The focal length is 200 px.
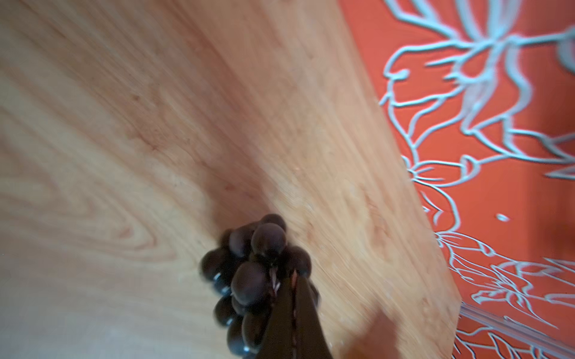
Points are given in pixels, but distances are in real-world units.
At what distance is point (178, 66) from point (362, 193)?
0.912 feet

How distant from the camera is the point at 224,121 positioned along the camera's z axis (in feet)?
0.589

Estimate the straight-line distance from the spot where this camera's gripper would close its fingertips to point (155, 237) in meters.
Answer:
0.114

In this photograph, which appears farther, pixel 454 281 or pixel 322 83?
pixel 454 281

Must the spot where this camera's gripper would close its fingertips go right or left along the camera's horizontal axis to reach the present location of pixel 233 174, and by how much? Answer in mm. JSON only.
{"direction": "left", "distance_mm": 53}

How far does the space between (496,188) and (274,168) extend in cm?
39.9

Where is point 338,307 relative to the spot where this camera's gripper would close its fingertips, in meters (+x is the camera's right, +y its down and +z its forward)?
(0.066, 0.127, 0.191)

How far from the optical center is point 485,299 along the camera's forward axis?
647mm

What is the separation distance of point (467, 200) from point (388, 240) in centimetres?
18.4

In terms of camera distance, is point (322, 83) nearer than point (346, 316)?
Yes

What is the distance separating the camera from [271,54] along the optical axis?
20.9 centimetres

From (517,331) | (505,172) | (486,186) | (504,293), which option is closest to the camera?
(505,172)

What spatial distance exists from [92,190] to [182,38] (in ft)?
0.393

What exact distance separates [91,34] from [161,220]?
0.120 metres

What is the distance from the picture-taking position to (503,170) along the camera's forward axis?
32.1 centimetres

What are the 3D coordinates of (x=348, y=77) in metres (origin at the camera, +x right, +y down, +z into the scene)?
(0.080, -0.128, 0.290)

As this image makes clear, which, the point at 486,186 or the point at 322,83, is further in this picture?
the point at 486,186

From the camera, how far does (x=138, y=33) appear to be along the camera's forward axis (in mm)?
140

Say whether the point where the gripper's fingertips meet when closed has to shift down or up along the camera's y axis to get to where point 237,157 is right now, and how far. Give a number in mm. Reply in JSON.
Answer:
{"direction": "up", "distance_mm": 64}

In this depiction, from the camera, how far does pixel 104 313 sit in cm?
13.1

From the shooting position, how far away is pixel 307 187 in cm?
24.4

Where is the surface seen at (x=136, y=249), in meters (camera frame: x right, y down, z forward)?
(-0.110, 0.050, 0.141)

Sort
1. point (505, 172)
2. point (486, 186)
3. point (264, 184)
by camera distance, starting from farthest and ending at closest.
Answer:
point (486, 186)
point (505, 172)
point (264, 184)

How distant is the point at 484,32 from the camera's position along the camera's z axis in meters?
0.221

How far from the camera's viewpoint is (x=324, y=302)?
0.876 ft

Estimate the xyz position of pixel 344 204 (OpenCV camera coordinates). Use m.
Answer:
(0.074, 0.043, 0.290)

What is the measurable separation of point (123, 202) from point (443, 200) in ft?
1.750
